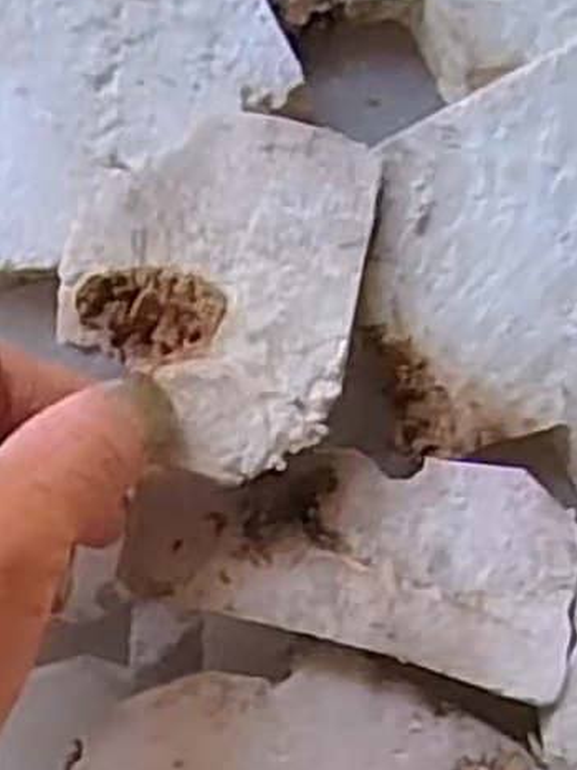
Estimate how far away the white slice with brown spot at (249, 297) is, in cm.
27.0
